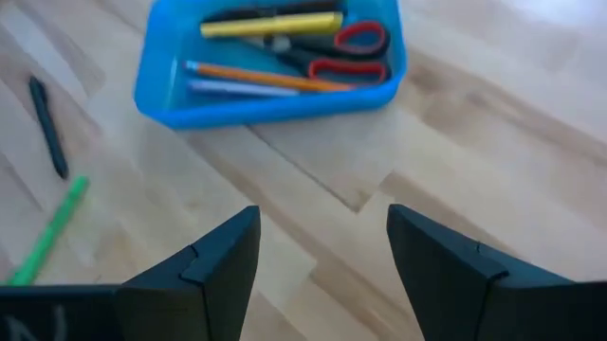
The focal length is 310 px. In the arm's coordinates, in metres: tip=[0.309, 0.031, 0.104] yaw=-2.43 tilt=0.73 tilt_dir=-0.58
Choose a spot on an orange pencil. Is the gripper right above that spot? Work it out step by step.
Orange pencil: at (257, 77)
Going straight down, the gripper lands at: (358, 248)
Gap right in the picture ≈ -0.078 m
Gap up in the picture ≈ 0.147 m
Picture right, in the arm's axes = (cos(yaw), sin(yaw)) = (cos(-2.43), sin(-2.43)) = (-0.757, -0.653)
Picture up, in the arm's axes = (-sin(yaw), cos(yaw)) = (0.653, -0.757)
Move = gap right × picture right + gap up × picture up = -0.078 × (-0.757, -0.653) + 0.147 × (0.653, -0.757) = (0.155, -0.060) m
Target = tip + move = (0.309, 0.031) + (0.155, -0.060) = (0.464, -0.029) m
Distance to move = √(0.155² + (-0.060)²) = 0.166 m
Lined up (within 0.02 m)? 0.166 ≥ 0.02, so no
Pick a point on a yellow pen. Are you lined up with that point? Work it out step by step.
Yellow pen: at (270, 26)
Going straight down, the gripper lands at: (358, 248)
Gap right in the picture ≈ -0.066 m
Gap up in the picture ≈ 0.197 m
Picture right, in the arm's axes = (cos(yaw), sin(yaw)) = (cos(-2.43), sin(-2.43)) = (-0.757, -0.653)
Picture up, in the arm's axes = (-sin(yaw), cos(yaw)) = (0.653, -0.757)
Move = gap right × picture right + gap up × picture up = -0.066 × (-0.757, -0.653) + 0.197 × (0.653, -0.757) = (0.179, -0.106) m
Target = tip + move = (0.309, 0.031) + (0.179, -0.106) = (0.488, -0.075) m
Distance to move = √(0.179² + (-0.106)²) = 0.208 m
Lined up (within 0.02 m)? 0.208 ≥ 0.02, so no
